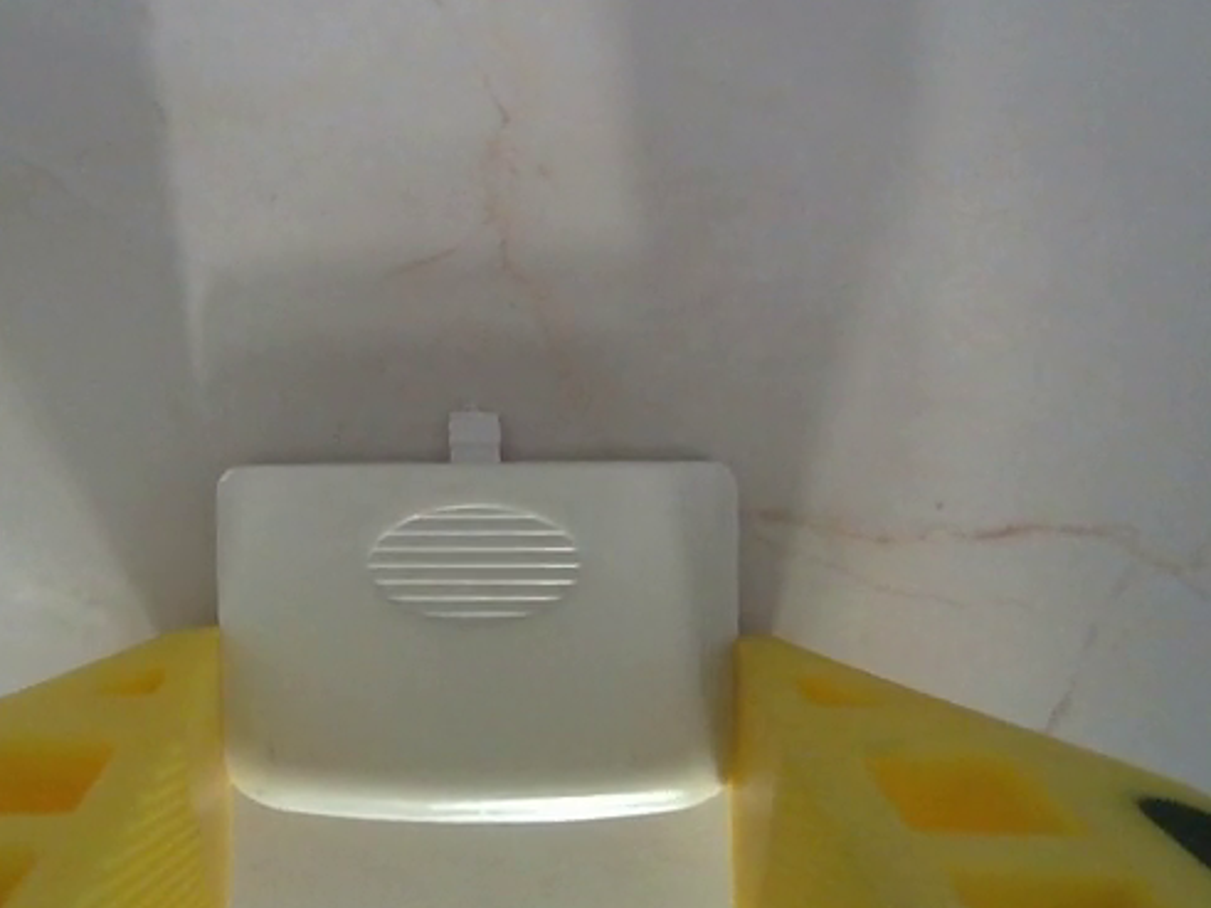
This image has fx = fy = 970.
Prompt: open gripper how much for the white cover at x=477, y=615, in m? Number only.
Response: 0.032

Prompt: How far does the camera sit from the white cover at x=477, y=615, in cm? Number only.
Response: 8.8

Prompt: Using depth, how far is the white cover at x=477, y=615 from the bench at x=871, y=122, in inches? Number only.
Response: 2.3

